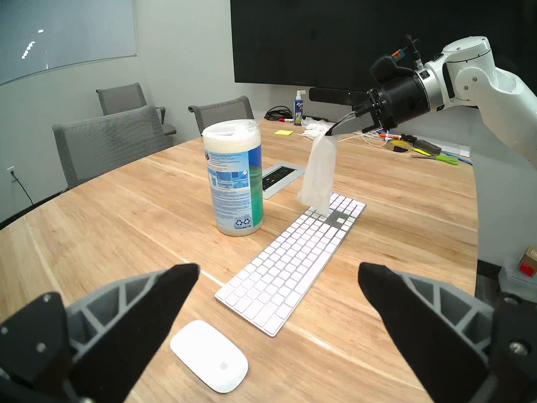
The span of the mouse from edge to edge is 2.3 inches.
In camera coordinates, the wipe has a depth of 18.2 inches.
